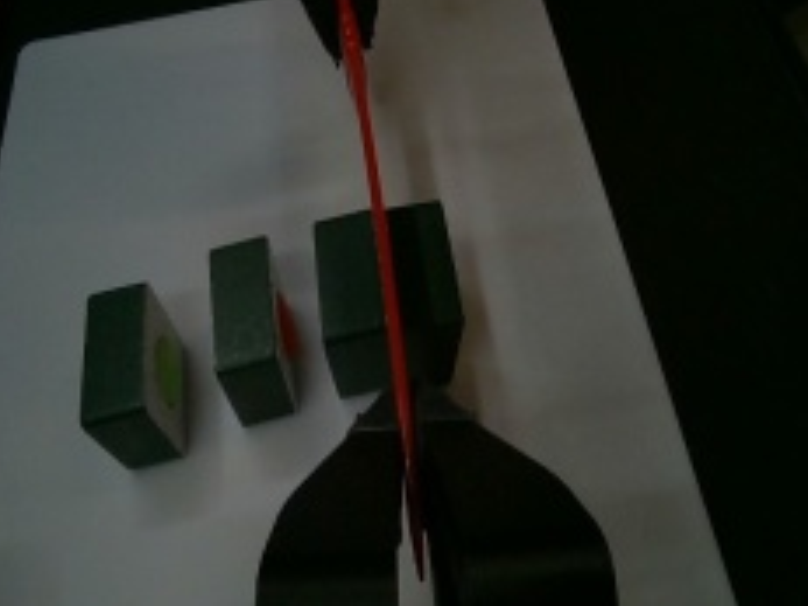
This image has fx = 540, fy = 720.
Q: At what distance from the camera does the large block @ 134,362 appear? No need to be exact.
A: around 6 in
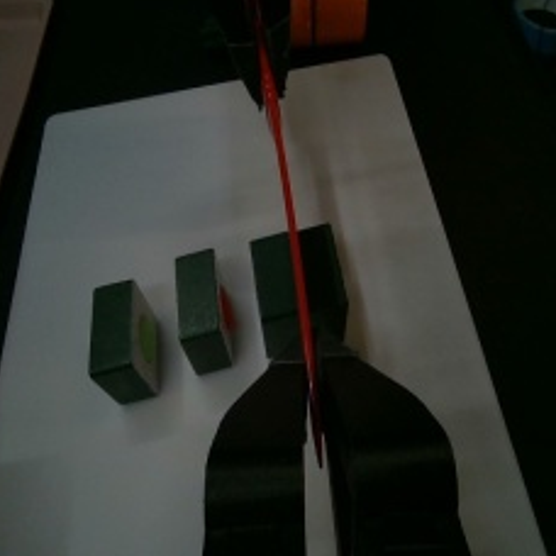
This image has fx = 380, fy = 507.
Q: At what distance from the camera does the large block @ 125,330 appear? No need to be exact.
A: around 6 in
